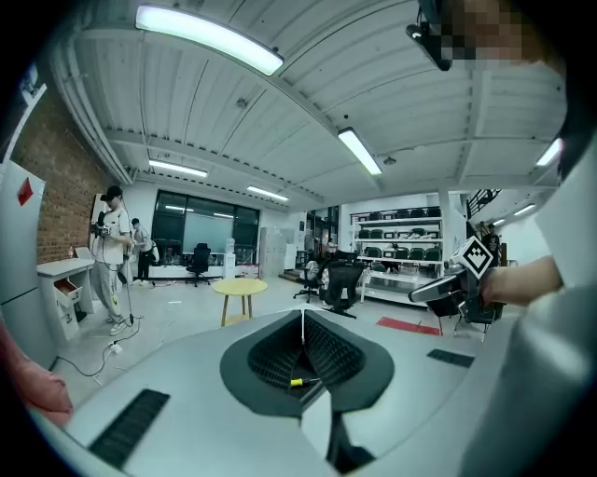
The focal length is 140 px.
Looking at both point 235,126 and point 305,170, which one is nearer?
point 235,126

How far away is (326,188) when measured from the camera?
154.68 inches

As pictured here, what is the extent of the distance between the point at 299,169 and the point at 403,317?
3707 millimetres

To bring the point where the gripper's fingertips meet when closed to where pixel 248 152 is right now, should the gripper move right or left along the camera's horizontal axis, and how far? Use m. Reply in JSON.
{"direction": "left", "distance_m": 1.026}

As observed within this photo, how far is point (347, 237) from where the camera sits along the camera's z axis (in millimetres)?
5993

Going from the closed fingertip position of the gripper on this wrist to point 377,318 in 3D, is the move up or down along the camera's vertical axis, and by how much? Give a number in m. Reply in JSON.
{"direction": "down", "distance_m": 1.347}

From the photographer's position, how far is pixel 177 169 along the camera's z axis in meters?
2.062

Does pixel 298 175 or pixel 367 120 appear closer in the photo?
pixel 367 120

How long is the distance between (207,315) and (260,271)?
299.4 cm

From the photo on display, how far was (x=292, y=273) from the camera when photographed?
17.233 ft

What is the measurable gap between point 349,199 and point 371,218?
1094 mm

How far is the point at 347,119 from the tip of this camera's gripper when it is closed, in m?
2.309

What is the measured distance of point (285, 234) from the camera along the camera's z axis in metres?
5.604

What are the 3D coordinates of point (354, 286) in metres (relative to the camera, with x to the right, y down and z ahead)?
(0.809, 0.696, 1.989)

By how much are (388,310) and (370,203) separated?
5.240 metres

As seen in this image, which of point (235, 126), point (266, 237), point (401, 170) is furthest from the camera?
point (266, 237)

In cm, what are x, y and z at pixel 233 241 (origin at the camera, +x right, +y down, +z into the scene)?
(-215.4, 4.4, 424.4)

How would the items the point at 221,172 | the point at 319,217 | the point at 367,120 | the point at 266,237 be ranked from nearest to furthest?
the point at 367,120 < the point at 221,172 < the point at 266,237 < the point at 319,217

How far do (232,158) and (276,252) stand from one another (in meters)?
3.505

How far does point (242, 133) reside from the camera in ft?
6.149

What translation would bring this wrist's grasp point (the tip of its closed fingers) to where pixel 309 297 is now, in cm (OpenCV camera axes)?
(17.1, 121.8, 287.2)

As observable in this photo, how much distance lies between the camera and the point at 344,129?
1.402 metres

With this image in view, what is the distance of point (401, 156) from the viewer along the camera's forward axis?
80.85 inches

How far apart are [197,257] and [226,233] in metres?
1.352

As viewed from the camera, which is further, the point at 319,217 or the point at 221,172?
the point at 319,217

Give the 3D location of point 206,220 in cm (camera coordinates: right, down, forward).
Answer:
(-310.0, -66.1, 409.7)

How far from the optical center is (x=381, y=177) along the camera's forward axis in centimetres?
291.2
